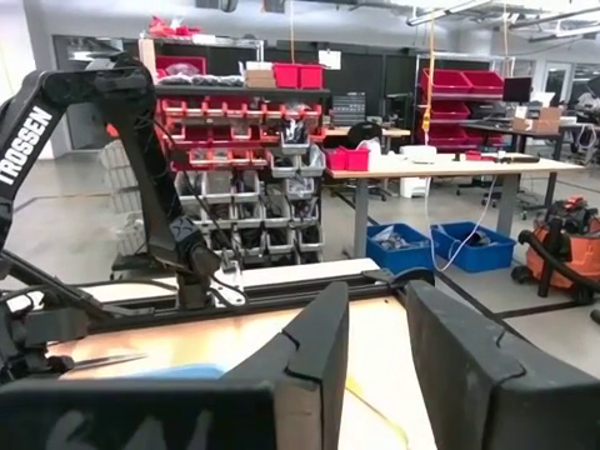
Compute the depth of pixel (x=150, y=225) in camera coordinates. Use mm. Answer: 653 mm.
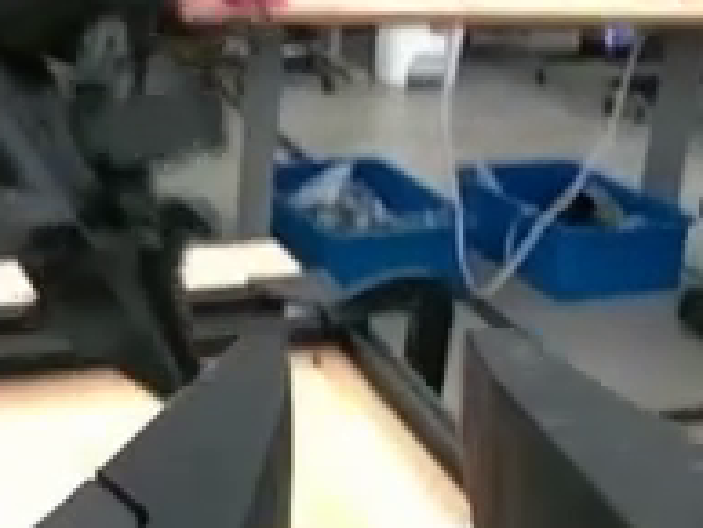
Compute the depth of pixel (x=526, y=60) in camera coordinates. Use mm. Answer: 4755 mm.
